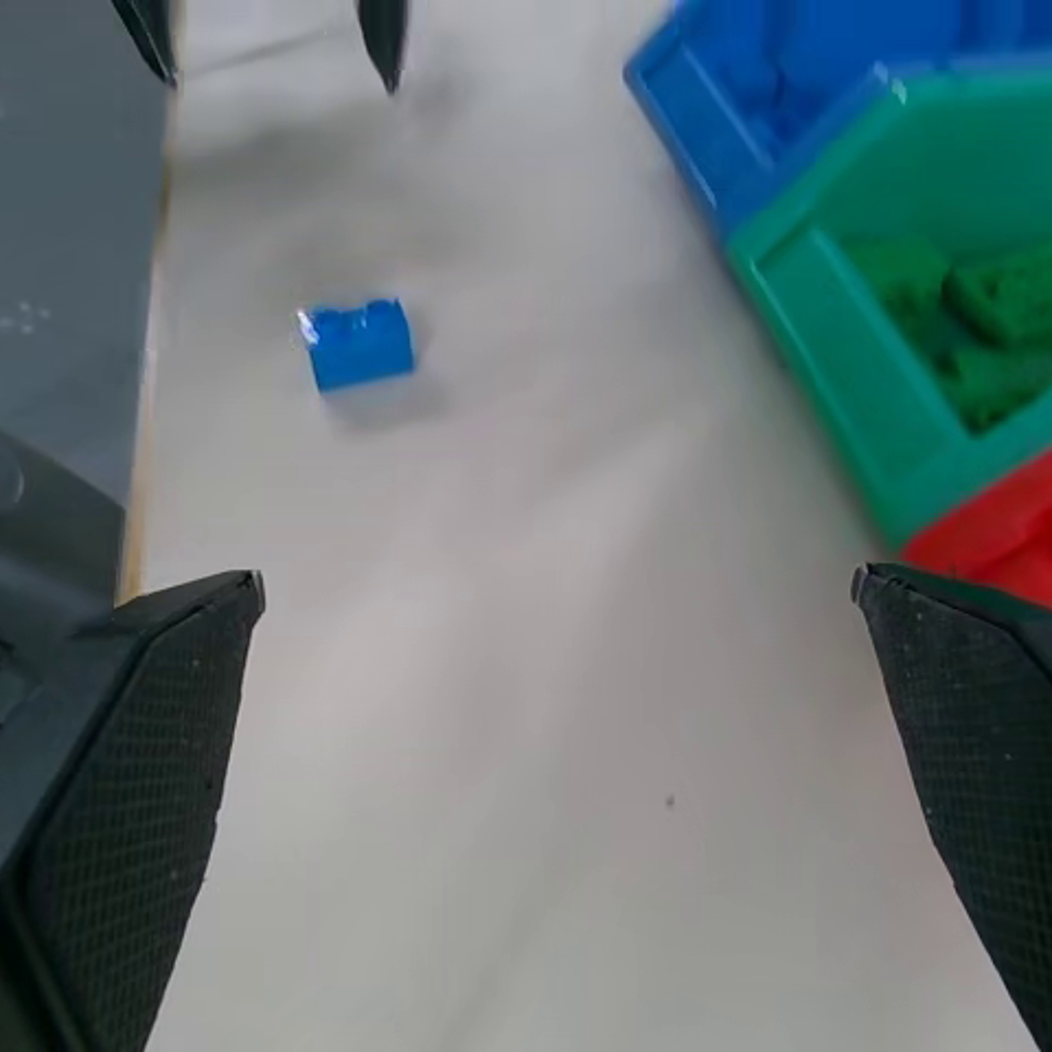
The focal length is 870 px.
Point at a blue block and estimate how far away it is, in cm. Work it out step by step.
Position in the image: (360, 347)
Edges: (307, 353), (411, 329)
Size in pixels = √((411 - 307)² + (353 - 329)²) = 107 px
Physical size ≈ 3.3 cm
Distance from the camera = focal length · physical size / size in pixels = 870 · 3.3 / 107 = 26.8 cm
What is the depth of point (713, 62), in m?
0.34
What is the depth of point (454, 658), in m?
0.22
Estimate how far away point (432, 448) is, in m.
0.27
